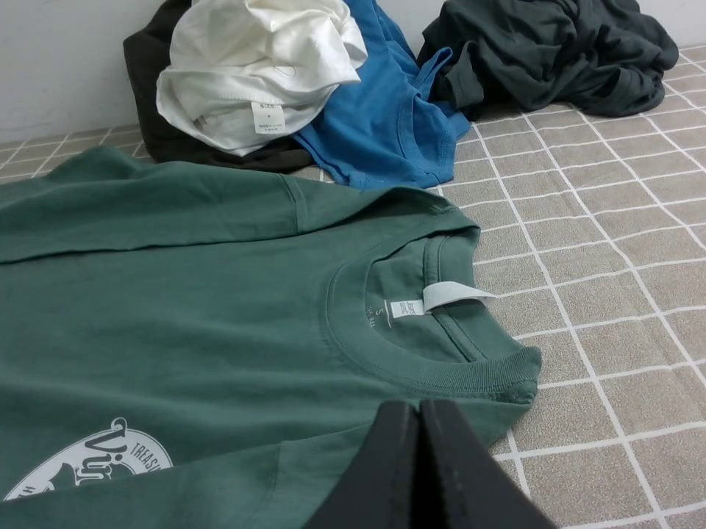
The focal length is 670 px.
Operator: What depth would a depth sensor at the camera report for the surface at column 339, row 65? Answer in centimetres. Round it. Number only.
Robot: 60
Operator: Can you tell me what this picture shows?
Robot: A green T-shirt with a white printed logo lies spread on a grid-patterned surface in front of a dark gripper, with crumpled white, blue and dark garments behind it.
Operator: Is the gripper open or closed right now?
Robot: Closed, or very nearly
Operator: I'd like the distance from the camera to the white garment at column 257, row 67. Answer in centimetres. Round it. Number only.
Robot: 61
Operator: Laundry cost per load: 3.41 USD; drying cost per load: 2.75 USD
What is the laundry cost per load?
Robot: 3.41 USD
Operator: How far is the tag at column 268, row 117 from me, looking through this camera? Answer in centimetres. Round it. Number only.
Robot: 60
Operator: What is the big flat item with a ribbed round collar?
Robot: A T-shirt
